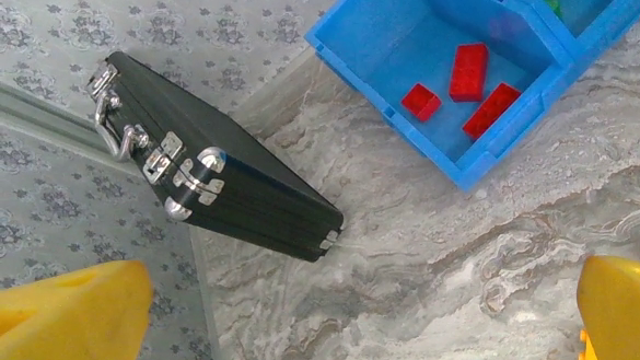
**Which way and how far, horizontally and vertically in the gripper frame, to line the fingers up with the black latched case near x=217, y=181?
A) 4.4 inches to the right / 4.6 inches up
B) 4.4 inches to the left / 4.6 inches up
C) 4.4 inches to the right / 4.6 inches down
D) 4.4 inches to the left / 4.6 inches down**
D

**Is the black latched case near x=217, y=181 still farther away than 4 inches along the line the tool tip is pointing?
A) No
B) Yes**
B

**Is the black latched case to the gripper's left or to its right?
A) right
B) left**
B

